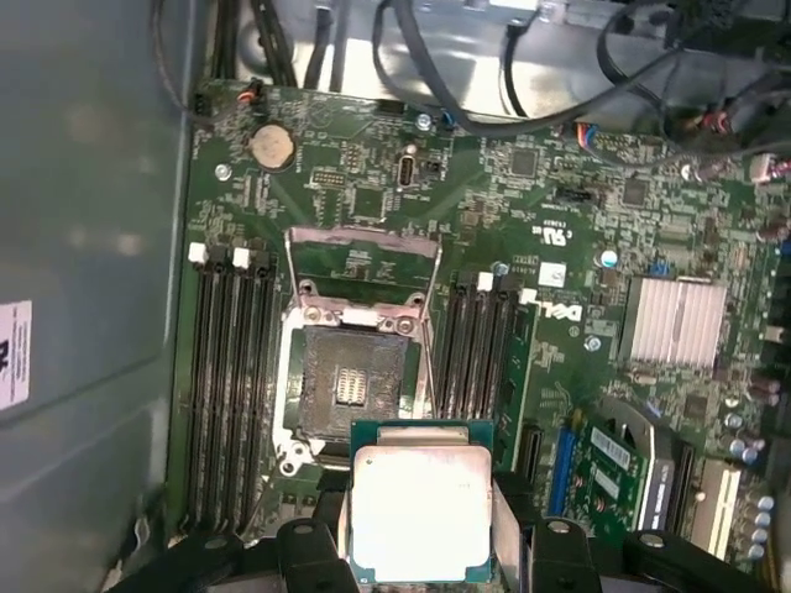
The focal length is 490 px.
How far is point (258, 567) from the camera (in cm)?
9.8
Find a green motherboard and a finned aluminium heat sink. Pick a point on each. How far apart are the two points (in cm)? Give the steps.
Green motherboard: pixel (372, 199), depth: about 24.4 cm
Finned aluminium heat sink: pixel (674, 324), depth: about 24.4 cm
Offset in the image plane: about 16.4 cm
Depth offset = 24.4 - 24.4 = 0.0 cm
Total distance = sqrt(offset in the image plane^2 + depth offset^2) = sqrt(16.4^2 + 0.0^2) = 16.4 cm
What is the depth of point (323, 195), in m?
0.244
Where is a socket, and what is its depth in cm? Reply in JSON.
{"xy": [356, 387], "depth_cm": 24.9}
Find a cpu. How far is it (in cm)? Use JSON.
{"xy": [420, 512], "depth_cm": 14.4}
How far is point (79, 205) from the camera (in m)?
0.162
